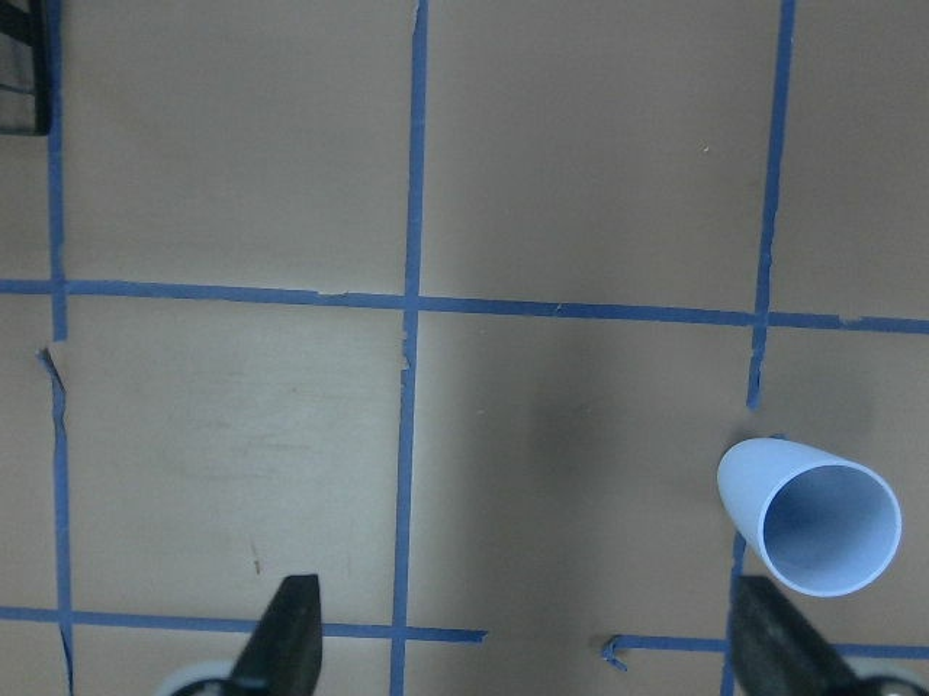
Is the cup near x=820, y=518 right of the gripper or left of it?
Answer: right
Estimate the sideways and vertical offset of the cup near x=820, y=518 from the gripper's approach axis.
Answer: 8.4 inches right / 3.2 inches down
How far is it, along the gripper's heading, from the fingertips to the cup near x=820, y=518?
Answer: 10.6 inches
